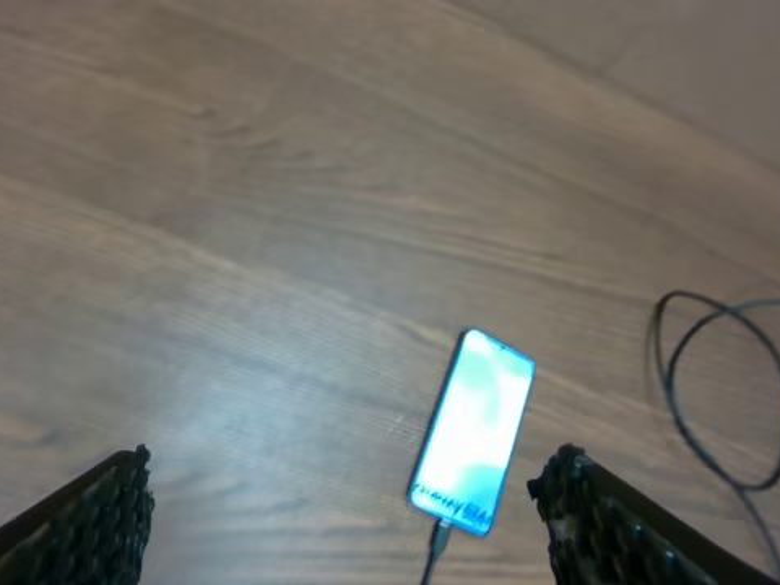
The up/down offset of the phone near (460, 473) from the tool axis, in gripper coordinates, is 24.7cm down.
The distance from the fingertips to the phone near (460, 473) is 36.6cm.
